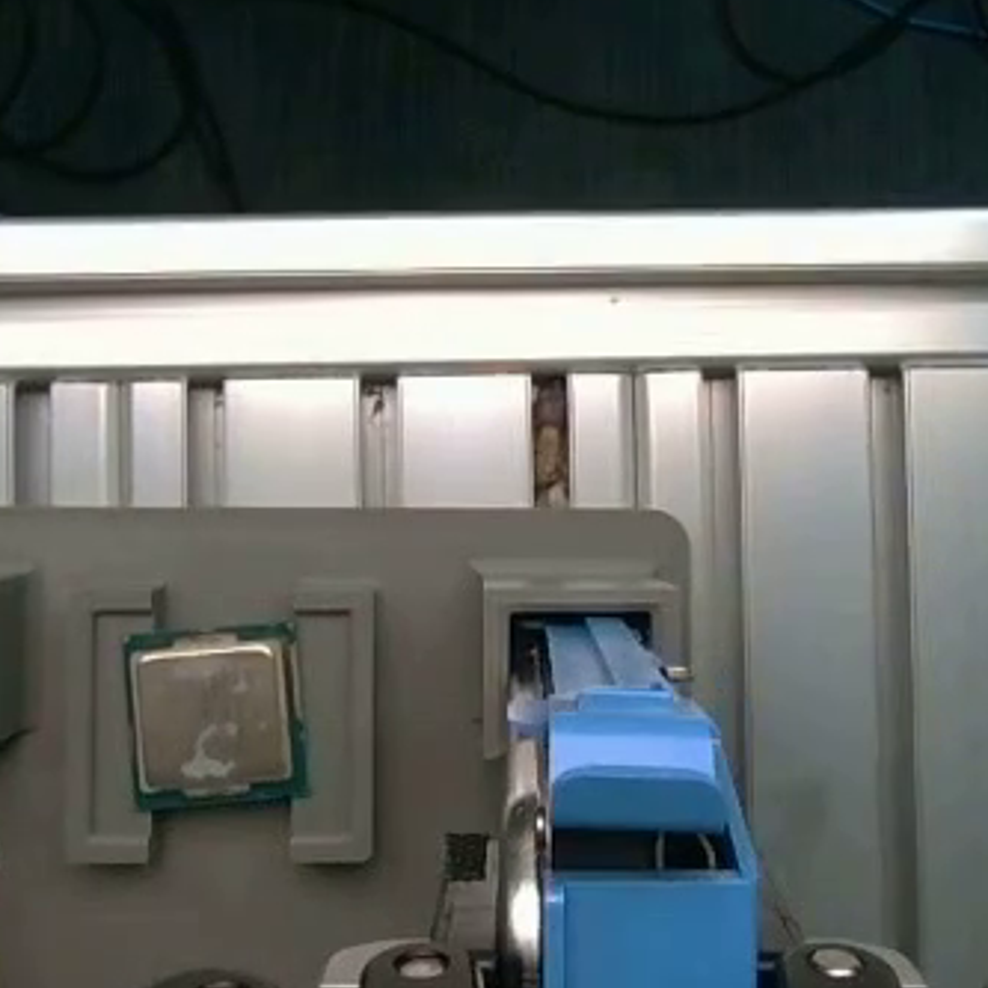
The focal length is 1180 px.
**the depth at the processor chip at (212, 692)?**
roughly 9.8 inches

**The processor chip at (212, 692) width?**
roughly 1.4 inches

